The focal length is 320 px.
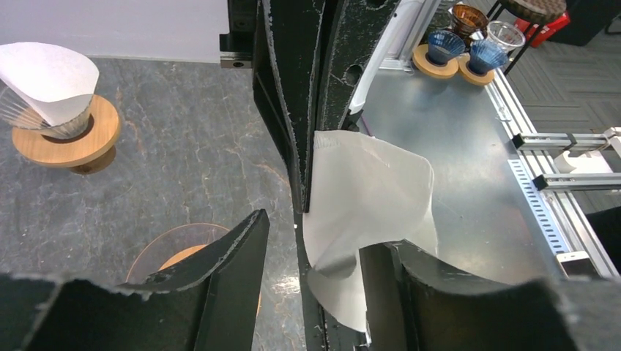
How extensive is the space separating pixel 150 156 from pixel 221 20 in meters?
0.336

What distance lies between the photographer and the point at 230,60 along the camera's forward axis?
0.573ft

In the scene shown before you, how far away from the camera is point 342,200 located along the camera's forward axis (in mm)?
141

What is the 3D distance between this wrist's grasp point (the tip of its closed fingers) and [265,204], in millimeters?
427

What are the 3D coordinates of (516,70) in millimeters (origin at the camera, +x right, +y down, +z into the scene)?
(1517, -798, 2364)

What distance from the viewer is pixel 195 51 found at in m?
0.713

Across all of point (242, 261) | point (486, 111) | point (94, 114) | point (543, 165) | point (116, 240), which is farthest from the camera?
point (486, 111)

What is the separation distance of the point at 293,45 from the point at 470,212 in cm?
61.1

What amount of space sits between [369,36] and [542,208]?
71.8cm

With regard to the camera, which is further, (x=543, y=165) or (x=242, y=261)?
(x=543, y=165)

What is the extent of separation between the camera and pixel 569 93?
231.4 cm

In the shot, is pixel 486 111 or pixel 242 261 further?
pixel 486 111

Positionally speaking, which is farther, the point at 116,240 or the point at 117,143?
the point at 117,143

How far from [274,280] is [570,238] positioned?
59.6cm

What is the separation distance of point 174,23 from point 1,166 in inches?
16.23

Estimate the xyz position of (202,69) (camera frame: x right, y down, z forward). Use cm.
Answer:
(-25.3, -23.9, 70.6)

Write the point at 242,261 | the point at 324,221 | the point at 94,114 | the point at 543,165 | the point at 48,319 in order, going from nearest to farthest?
the point at 48,319 → the point at 242,261 → the point at 324,221 → the point at 94,114 → the point at 543,165

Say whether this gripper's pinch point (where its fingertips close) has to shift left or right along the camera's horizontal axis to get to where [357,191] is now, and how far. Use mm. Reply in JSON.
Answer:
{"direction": "right", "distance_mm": 20}

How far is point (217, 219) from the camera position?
53.7 centimetres

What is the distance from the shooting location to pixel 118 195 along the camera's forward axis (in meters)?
0.527

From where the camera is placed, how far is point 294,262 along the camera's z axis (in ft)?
1.708

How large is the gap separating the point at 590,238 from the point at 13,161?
1087 millimetres

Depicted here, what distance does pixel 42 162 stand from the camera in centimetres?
38.9

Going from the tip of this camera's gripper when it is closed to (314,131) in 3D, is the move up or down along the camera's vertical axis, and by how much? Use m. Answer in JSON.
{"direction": "up", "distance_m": 0.039}

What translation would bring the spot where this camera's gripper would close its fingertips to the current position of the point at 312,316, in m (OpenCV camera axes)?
(-0.003, 0.199, 0.337)

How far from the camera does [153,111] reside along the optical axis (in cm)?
62.6

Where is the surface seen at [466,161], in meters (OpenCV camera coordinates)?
(0.331, -0.031, 0.693)
